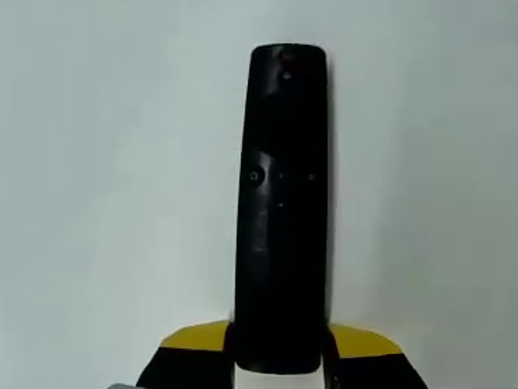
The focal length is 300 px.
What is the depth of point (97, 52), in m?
0.158
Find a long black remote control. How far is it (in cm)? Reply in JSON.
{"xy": [284, 195], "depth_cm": 11.5}
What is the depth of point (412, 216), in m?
0.129
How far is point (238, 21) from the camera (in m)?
0.154
